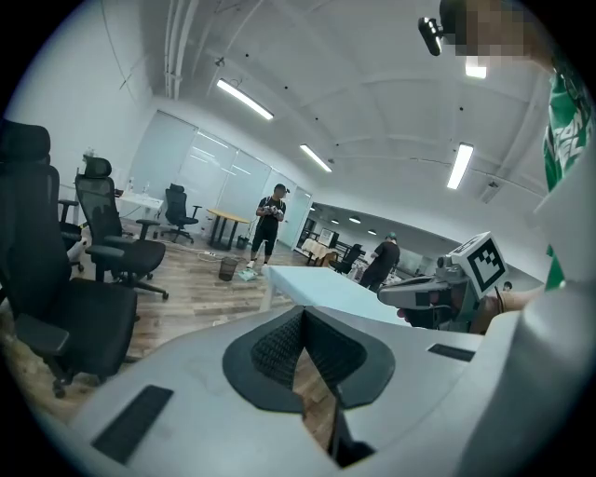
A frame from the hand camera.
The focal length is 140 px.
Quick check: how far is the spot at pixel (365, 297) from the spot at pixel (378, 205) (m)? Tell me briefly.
Approximately 3.72 metres.

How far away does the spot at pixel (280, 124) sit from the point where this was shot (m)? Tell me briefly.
About 3.21 metres.

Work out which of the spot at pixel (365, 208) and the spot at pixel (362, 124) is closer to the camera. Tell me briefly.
The spot at pixel (362, 124), I think.

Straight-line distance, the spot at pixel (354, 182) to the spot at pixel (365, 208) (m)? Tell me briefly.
Estimated: 1.03 metres.

